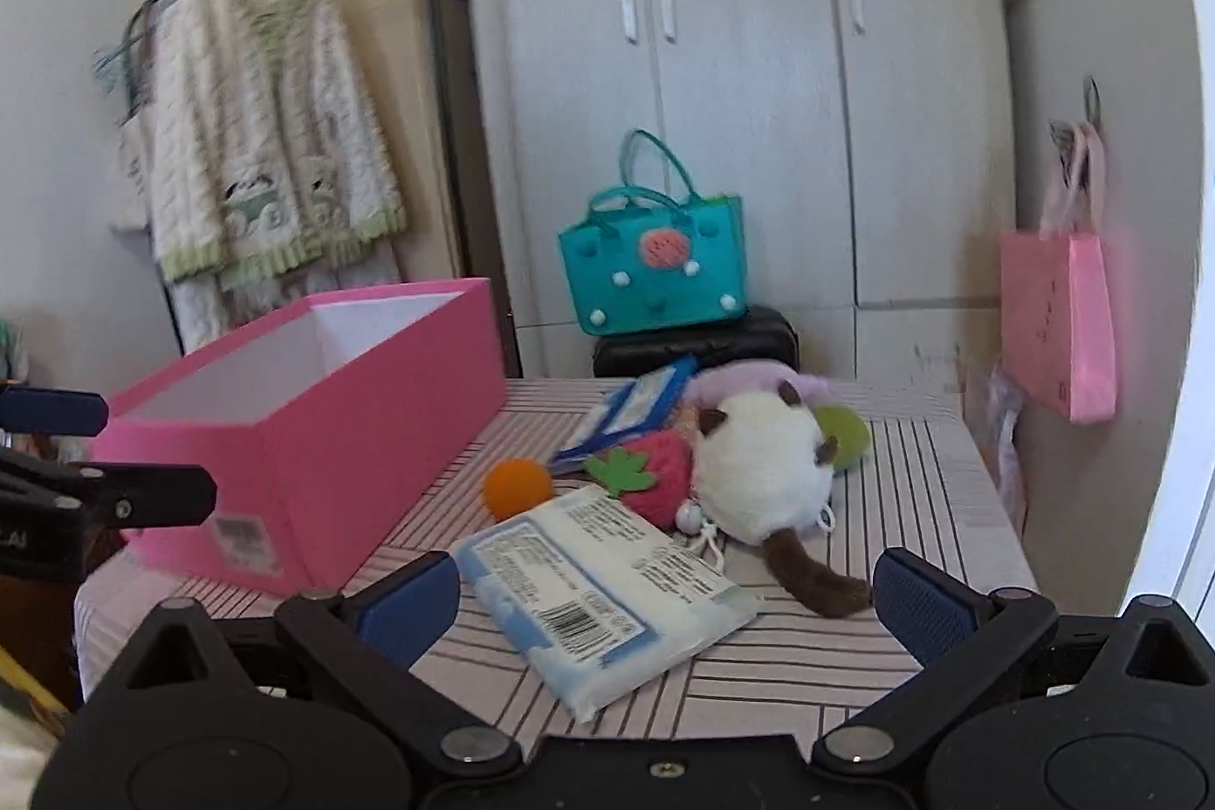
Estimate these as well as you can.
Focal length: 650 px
Query: Tell me if the teal felt bag at (655, 260) is wider than 40cm.
(A) Yes
(B) No
Result: (B) No
Query: What's the camera's distance to the red strawberry plush at (646, 473)?
(A) 23.2cm
(B) 35.0cm
Result: (B) 35.0cm
Query: Camera distance of the orange plush at (520, 484)?
(A) 24.7cm
(B) 36.1cm
(C) 52.8cm
(D) 77.1cm
Result: (B) 36.1cm
Query: Can you see whether the teal felt bag at (655, 260) or the pink paper bag at (1058, 323) is farther from the camera?
(A) the pink paper bag
(B) the teal felt bag
Result: (B) the teal felt bag
